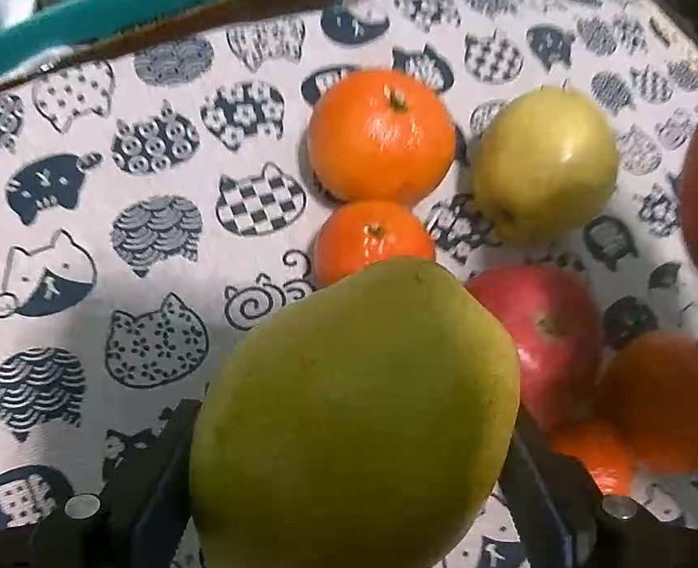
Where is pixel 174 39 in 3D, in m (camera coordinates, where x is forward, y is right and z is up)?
(0.353, -0.141, 0.197)

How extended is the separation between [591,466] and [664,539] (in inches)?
4.11

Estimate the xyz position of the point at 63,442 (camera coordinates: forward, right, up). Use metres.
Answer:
(0.157, -0.105, -0.059)

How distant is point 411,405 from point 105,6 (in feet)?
1.163

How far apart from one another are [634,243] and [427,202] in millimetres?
130

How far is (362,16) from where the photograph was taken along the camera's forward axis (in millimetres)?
254

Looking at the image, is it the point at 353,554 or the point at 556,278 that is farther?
the point at 556,278

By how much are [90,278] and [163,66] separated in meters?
0.110

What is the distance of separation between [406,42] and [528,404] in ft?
0.674

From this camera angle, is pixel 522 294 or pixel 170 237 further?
pixel 170 237

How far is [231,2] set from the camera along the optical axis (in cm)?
35.7

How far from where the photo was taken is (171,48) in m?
0.220

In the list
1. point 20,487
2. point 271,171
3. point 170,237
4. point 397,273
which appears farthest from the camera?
point 271,171

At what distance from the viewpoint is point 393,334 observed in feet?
0.275

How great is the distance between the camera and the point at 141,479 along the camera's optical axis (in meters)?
0.079

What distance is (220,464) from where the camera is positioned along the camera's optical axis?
7.9 centimetres

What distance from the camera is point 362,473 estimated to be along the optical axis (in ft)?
0.242

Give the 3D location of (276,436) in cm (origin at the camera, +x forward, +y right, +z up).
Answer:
(7.6, -1.1, -2.4)

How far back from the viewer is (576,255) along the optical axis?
24.7 centimetres

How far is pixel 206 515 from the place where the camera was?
8.1cm

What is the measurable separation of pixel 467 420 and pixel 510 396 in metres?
0.014

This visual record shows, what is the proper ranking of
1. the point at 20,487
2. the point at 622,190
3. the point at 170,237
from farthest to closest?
the point at 622,190
the point at 170,237
the point at 20,487

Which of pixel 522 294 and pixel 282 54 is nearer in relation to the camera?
pixel 522 294
